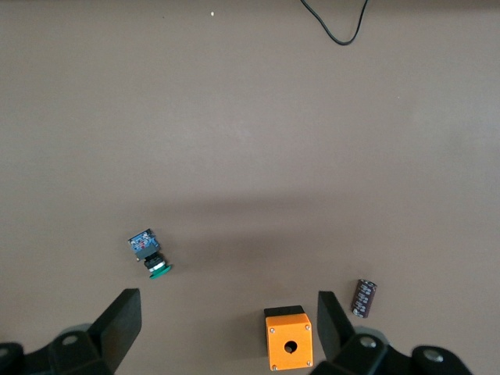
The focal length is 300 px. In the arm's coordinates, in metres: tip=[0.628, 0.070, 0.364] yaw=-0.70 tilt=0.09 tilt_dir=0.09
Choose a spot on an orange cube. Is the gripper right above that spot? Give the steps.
Orange cube: at (290, 342)
Where the gripper would land: (230, 212)
Gap right in the picture: about 0.098 m
Gap up in the picture: about -0.220 m
Picture right, in the arm's axes = (cos(yaw), sin(yaw)) = (cos(-0.70), sin(-0.70)) = (0.765, -0.644)
Picture up, in the arm's axes = (-sin(yaw), cos(yaw)) = (0.644, 0.765)
Move = gap right * picture right + gap up * picture up = 0.098 * (0.765, -0.644) + (-0.220) * (0.644, 0.765) = (-0.067, -0.231) m
Target = tip + move = (0.628, 0.070) + (-0.067, -0.231) = (0.561, -0.161) m
Length of the move = sqrt((-0.067)^2 + (-0.231)^2) = 0.241 m
Lined up (within 0.02 m)? 0.241 >= 0.02, so no
